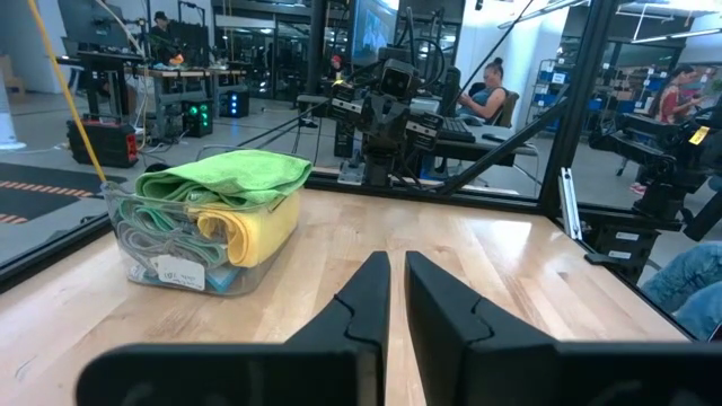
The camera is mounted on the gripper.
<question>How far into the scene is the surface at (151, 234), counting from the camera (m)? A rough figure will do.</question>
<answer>0.37 metres</answer>
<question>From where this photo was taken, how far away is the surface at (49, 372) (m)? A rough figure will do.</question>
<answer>0.28 metres</answer>
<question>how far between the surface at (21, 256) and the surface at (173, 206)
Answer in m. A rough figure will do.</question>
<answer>0.20 metres</answer>
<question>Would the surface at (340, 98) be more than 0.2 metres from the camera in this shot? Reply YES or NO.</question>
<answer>YES</answer>
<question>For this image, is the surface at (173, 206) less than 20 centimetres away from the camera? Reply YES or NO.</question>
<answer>NO</answer>
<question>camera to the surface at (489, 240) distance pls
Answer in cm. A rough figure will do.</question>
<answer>61 centimetres</answer>
